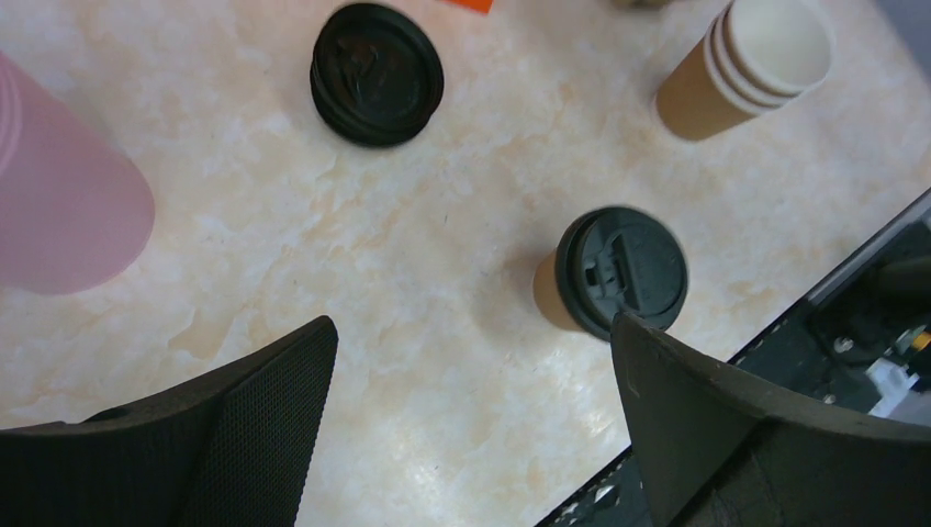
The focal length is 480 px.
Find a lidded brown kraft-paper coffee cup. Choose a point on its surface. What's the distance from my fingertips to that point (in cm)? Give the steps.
Where the fingertips would meet: at (473, 325), depth ≈ 14.9 cm
Lidded brown kraft-paper coffee cup: at (615, 275), depth ≈ 28.8 cm
Forward = object depth - fingertip depth = 28.8 - 14.9 = 13.9 cm
Right of the fingertips ≈ 8.6 cm
Down from the fingertips ≈ -1.2 cm
Distance = sqrt(forward^2 + right^2 + down^2) = sqrt(13.9^2 + 8.6^2 + (-1.2)^2) = 16.4 cm
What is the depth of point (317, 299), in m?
0.340
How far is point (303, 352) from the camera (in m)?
0.119
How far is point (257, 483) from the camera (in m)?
0.094
